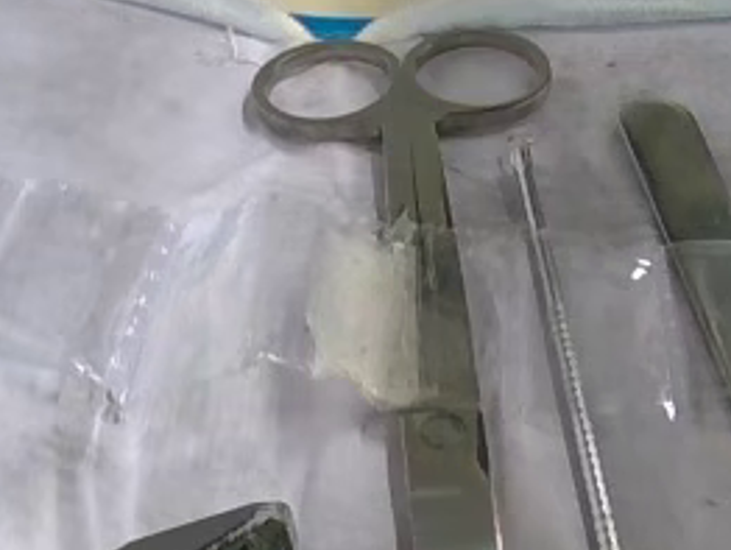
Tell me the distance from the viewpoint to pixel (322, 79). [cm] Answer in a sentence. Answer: Pixel (322, 79) lies at roughly 16.5 cm from the camera.
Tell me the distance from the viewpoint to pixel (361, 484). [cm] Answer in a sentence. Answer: Pixel (361, 484) lies at roughly 11.0 cm from the camera.
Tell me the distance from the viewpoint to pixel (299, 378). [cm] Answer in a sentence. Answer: Pixel (299, 378) lies at roughly 12.0 cm from the camera.
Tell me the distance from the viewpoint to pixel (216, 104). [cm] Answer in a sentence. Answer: Pixel (216, 104) lies at roughly 16.3 cm from the camera.
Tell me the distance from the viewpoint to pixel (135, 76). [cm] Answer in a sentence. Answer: Pixel (135, 76) lies at roughly 16.8 cm from the camera.
